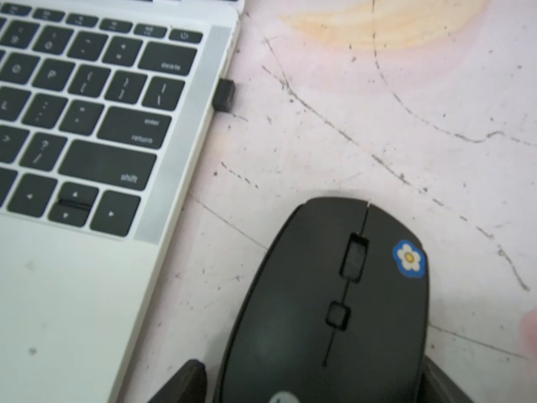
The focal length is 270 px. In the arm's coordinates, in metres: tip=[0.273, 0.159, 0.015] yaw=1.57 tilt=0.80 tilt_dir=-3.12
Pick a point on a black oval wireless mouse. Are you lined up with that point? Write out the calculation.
Black oval wireless mouse: at (330, 301)
Going straight down, the gripper lands at: (305, 371)
Error right in the image ≈ 0.008 m
Error up in the image ≈ 0.021 m
Image right, in the arm's axes = (cos(yaw), sin(yaw)) = (cos(1.57), sin(1.57)) = (0.001, 1.000)
Image up, in the arm's axes = (-sin(yaw), cos(yaw)) = (-1.000, 0.001)
Move = error right × image right + error up × image up = 0.008 × (0.001, 1.000) + 0.021 × (-1.000, 0.001) = (-0.021, 0.008) m
Target = tip + move = (0.273, 0.159) + (-0.021, 0.008) = (0.252, 0.167) m
Distance to move = √((-0.021)² + 0.008²) = 0.022 m
Lined up (within 0.02 m)? 0.022 ≥ 0.02, so no
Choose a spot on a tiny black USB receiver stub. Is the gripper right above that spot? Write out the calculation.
Tiny black USB receiver stub: at (224, 95)
Going straight down, the gripper lands at: (305, 371)
Error right in the image ≈ -0.038 m
Error up in the image ≈ 0.107 m
Image right, in the arm's axes = (cos(yaw), sin(yaw)) = (cos(1.57), sin(1.57)) = (0.001, 1.000)
Image up, in the arm's axes = (-sin(yaw), cos(yaw)) = (-1.000, 0.001)
Move = error right × image right + error up × image up = -0.038 × (0.001, 1.000) + 0.107 × (-1.000, 0.001) = (-0.107, -0.038) m
Target = tip + move = (0.273, 0.159) + (-0.107, -0.038) = (0.166, 0.121) m
Distance to move = √((-0.107)² + (-0.038)²) = 0.114 m
Lined up (within 0.02 m)? 0.114 ≥ 0.02, so no
